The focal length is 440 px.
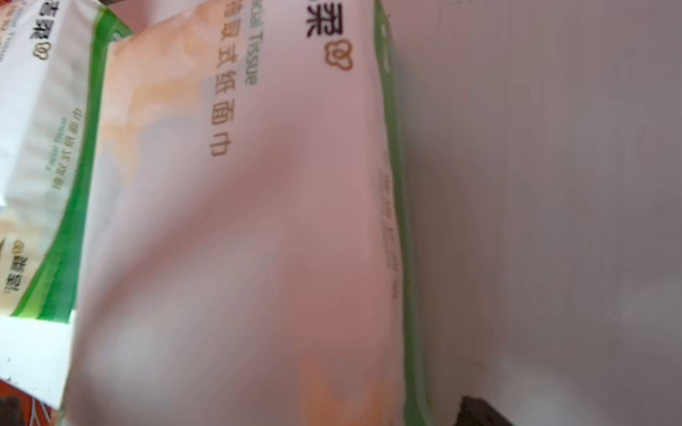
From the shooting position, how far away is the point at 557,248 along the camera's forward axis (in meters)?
0.132

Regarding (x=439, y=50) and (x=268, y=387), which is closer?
(x=268, y=387)

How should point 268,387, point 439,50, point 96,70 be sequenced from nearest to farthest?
1. point 268,387
2. point 439,50
3. point 96,70

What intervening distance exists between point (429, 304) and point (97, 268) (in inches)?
3.65

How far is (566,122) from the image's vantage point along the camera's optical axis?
137mm

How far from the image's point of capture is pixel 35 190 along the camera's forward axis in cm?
15.6

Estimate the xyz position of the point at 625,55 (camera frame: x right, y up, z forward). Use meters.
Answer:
(0.074, 0.040, 0.135)

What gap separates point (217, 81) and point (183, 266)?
0.142 feet

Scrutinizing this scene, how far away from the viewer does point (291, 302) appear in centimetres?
8.8

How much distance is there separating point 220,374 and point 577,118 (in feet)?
0.372

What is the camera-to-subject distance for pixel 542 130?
0.454 ft

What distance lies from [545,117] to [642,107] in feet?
0.068

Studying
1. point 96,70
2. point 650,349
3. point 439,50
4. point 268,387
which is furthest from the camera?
point 96,70

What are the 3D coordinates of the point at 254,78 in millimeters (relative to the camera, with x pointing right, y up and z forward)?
(-21, 30, 102)

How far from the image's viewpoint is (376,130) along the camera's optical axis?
101 millimetres

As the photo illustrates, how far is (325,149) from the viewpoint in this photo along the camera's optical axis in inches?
3.76

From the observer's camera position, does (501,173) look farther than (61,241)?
No

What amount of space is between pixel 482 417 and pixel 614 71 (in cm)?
9.4

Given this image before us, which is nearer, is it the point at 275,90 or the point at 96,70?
the point at 275,90

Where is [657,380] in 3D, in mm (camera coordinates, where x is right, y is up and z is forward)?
(68, -34, 120)

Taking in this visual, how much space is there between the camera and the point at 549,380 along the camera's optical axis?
0.127 m

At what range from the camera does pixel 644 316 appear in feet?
0.405
